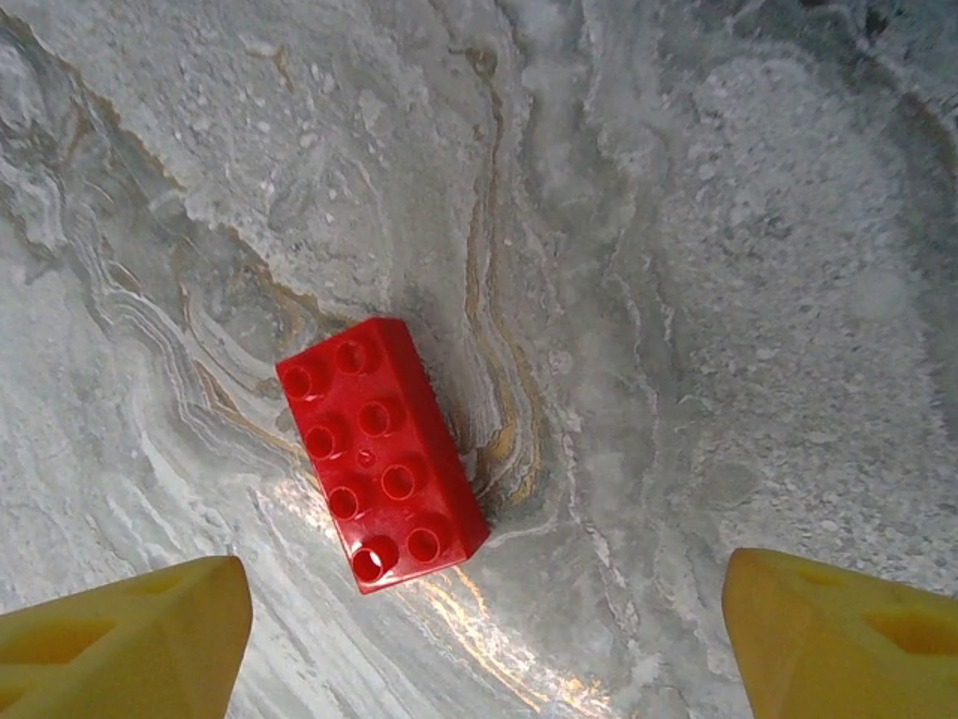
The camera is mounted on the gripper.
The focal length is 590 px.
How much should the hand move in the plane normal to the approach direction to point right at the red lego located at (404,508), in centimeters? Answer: 2.0 cm to the left; 2.2 cm down.
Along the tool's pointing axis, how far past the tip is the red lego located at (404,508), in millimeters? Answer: Around 45 mm.
